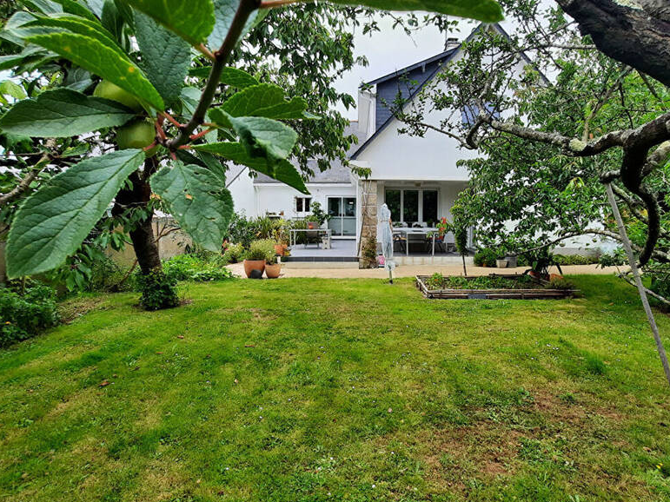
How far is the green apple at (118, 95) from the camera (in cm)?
48.5
